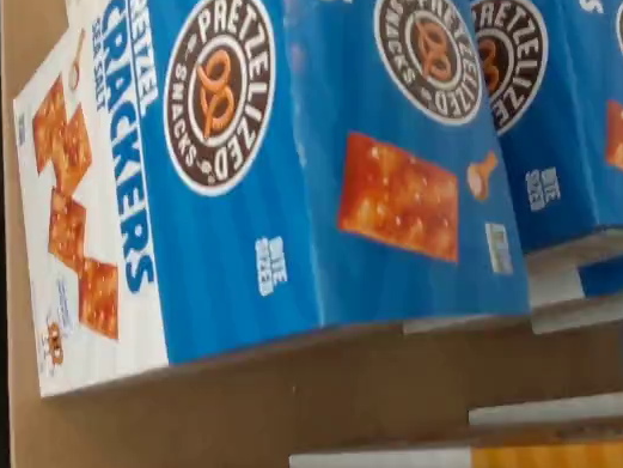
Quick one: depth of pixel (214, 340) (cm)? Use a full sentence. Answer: By my estimate, pixel (214, 340) is 19.2 cm from the camera.
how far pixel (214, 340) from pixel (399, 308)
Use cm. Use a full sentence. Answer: The straight-line distance between pixel (214, 340) and pixel (399, 308) is 5.6 cm.
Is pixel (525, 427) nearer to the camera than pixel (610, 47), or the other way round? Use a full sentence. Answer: The nearer to the camera, of pixel (610, 47) and pixel (525, 427), is pixel (610, 47).
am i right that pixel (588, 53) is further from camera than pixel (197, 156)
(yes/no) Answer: yes
